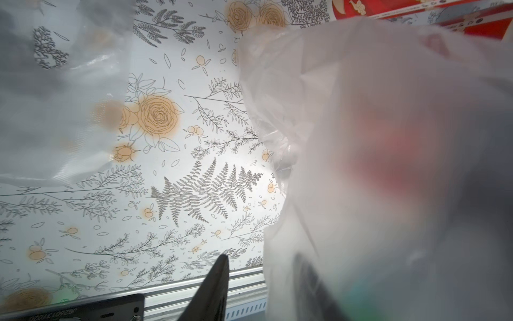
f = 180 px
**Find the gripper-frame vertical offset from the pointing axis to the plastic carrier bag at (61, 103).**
0.055 m up

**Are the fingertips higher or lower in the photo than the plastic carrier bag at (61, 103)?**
lower

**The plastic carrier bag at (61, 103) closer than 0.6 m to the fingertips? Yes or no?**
yes

